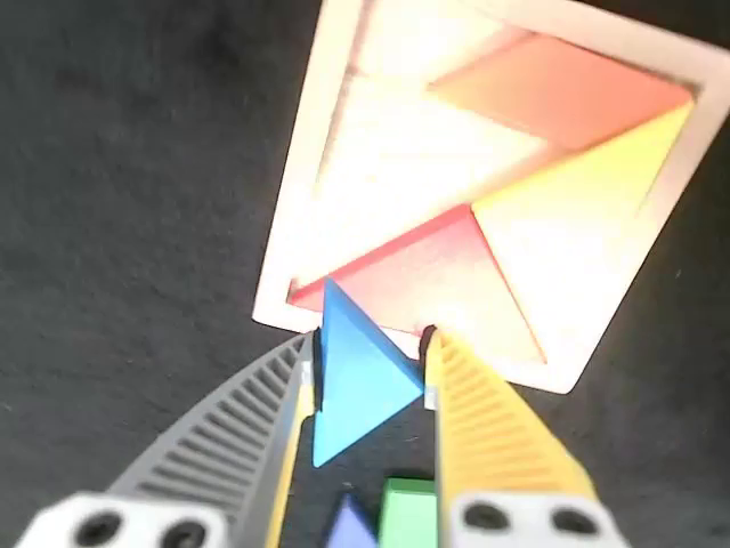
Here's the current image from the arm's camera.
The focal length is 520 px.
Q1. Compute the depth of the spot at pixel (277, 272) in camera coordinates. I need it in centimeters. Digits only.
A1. 17.7

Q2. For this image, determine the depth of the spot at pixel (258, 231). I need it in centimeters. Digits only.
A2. 17.4

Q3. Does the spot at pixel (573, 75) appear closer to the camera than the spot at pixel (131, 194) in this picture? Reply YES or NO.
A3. YES

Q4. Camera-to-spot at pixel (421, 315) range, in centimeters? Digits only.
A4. 17.9

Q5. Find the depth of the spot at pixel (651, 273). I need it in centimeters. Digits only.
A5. 17.5

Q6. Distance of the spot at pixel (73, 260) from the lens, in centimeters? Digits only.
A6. 18.1

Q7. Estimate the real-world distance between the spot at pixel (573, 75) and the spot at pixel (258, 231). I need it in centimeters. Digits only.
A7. 10.6

